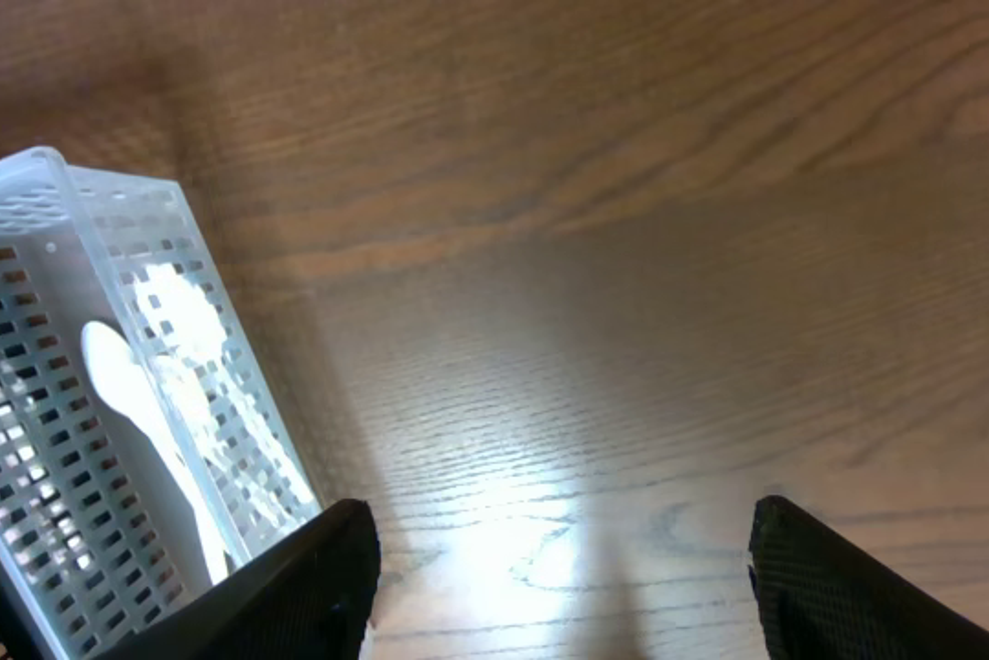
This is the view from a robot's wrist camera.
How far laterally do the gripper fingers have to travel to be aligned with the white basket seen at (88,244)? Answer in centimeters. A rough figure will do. Probably 21 centimeters left.
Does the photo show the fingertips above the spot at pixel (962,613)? Yes.
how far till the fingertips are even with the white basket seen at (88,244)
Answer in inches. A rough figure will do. 7 inches.
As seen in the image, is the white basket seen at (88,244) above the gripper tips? Yes.
